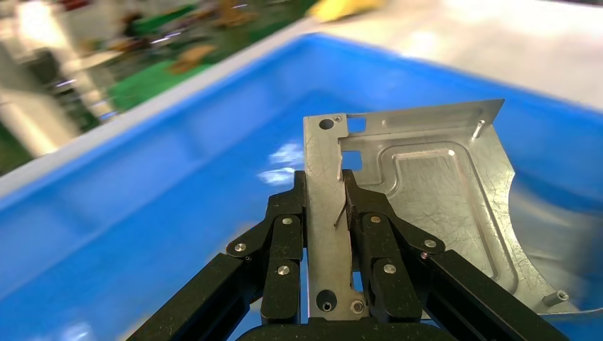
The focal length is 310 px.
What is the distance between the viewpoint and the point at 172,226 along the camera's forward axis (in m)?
0.31

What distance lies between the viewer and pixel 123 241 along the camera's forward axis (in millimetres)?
308

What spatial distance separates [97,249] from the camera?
30.7 centimetres

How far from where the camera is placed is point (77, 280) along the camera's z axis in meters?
0.28

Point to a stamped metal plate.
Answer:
(420, 195)

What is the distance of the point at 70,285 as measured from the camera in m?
0.28
